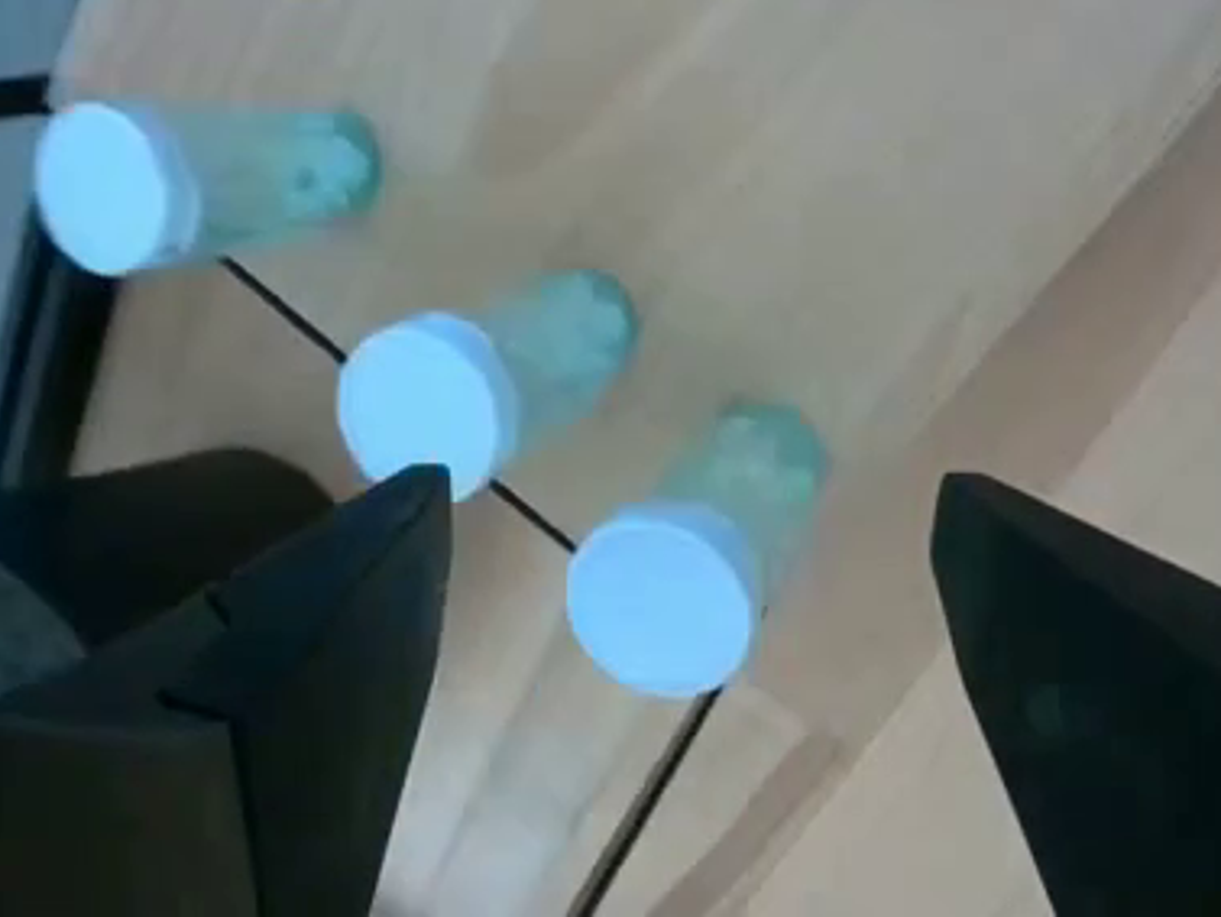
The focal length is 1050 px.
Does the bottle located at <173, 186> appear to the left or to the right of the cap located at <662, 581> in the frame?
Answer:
left
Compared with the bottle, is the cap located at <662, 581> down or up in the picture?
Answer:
down
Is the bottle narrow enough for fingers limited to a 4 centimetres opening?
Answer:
yes
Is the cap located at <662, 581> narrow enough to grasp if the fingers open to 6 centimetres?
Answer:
yes
